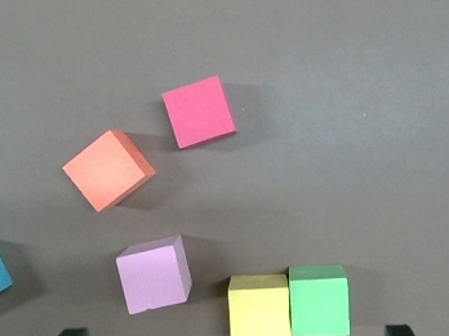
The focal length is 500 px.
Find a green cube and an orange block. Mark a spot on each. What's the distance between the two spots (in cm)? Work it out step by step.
Green cube: at (318, 287), depth ≈ 50.7 cm
Orange block: at (109, 169), depth ≈ 49.9 cm
Difference in the image plane ≈ 24.2 cm
Depth difference = 50.7 - 49.9 = 0.8 cm
Total distance = √(difference in the image plane² + depth difference²) = √(24.2² + 0.8²) = 24.2 cm
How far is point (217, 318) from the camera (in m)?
0.565
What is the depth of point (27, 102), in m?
0.560
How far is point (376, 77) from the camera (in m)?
0.564
